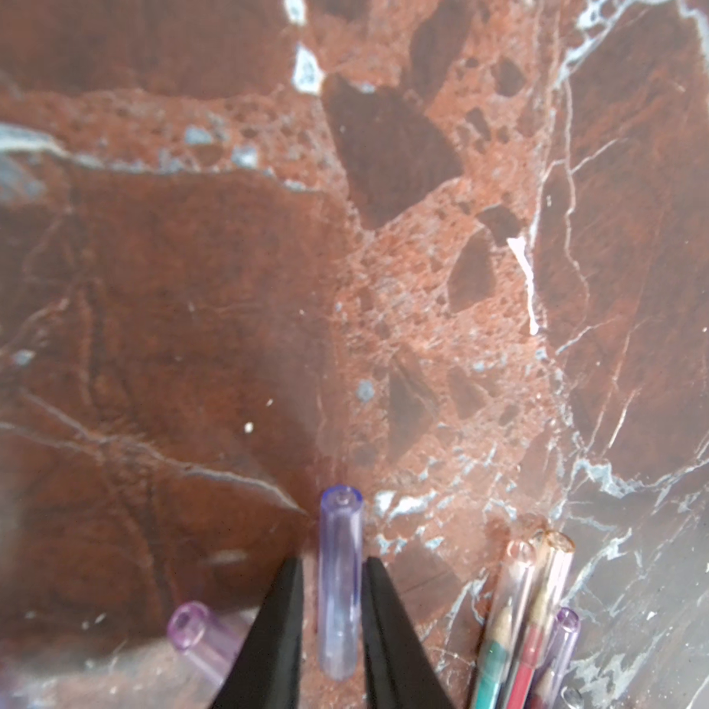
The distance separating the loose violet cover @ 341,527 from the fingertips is 1.3 centimetres.
